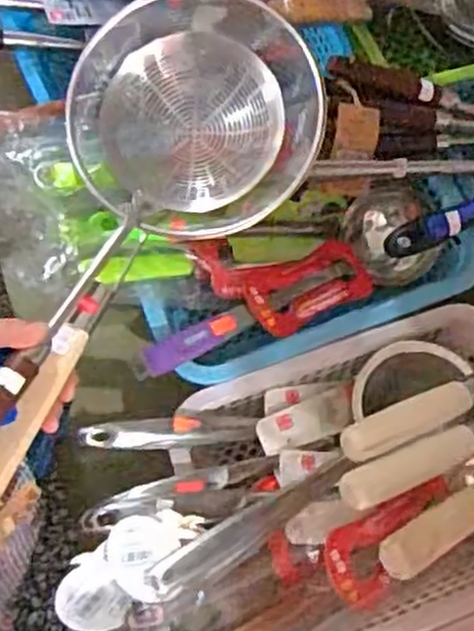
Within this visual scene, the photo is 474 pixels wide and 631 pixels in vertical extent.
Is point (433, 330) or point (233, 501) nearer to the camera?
point (233, 501)

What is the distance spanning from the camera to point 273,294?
693 mm

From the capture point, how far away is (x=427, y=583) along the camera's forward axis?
0.639 metres

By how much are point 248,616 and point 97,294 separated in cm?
25.8

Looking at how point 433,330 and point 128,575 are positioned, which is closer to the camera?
point 128,575

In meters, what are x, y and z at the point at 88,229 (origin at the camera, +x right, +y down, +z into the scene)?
(-0.120, -0.069, 0.609)

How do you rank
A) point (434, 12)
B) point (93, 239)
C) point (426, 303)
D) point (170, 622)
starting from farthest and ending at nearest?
point (434, 12), point (426, 303), point (93, 239), point (170, 622)

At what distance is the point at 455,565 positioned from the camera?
65.0 centimetres

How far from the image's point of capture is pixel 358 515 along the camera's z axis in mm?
639

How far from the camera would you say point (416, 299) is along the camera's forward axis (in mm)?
690

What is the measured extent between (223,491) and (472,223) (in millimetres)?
319

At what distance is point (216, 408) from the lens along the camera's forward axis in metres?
0.635

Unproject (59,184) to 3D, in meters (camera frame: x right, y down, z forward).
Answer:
(-0.145, -0.107, 0.615)

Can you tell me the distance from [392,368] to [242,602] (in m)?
0.220

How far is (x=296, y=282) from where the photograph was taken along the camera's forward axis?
0.712 meters

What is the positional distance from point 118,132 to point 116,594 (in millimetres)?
364

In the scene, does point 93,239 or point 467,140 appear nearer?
point 93,239

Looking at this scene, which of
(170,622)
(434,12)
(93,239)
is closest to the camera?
(170,622)

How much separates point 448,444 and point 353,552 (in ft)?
0.385

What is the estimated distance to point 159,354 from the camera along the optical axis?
2.039ft

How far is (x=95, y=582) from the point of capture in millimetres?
552

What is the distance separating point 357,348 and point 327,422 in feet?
0.220

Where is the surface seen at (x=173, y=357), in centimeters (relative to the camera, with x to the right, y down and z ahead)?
(-5.2, 3.3, 62.4)
